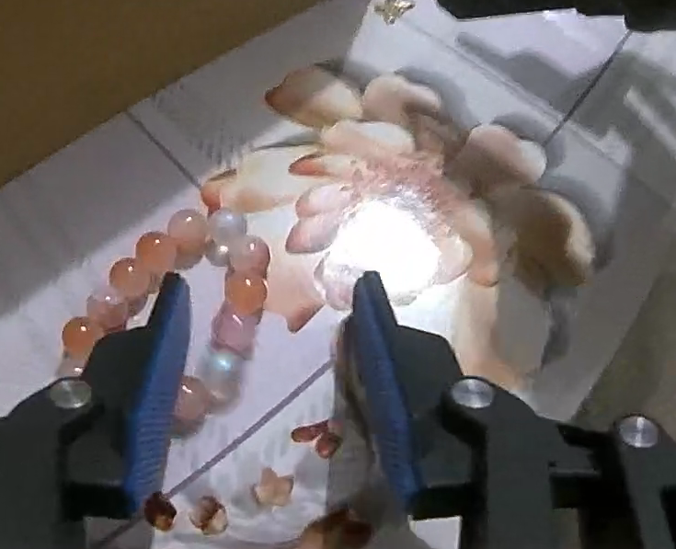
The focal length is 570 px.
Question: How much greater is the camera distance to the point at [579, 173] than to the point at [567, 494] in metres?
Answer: The depth gap between the point at [567, 494] and the farther point at [579, 173] is 0.085 m.

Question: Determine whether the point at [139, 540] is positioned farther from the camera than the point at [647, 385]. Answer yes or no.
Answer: No

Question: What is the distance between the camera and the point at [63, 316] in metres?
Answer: Measured from the camera, the point at [63, 316] is 0.127 m away.

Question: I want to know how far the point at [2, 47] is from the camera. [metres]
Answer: Looking through the camera, the point at [2, 47] is about 0.106 m away.

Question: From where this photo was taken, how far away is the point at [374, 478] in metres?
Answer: In this image, the depth of the point at [374, 478] is roughly 0.118 m.

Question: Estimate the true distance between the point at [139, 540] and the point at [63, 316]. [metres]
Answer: From the point at [139, 540] to the point at [63, 316] it is 0.057 m.

